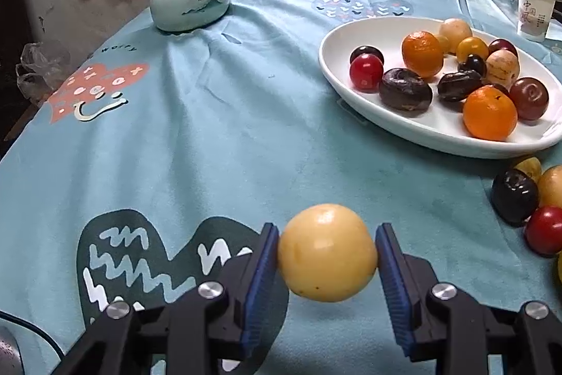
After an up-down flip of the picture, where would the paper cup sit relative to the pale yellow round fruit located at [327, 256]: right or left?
right

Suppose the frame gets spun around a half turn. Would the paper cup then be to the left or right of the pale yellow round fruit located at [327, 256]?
left

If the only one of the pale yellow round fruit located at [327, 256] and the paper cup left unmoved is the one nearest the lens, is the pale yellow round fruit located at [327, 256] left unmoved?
yes

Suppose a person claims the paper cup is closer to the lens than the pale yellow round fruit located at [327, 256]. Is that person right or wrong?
wrong

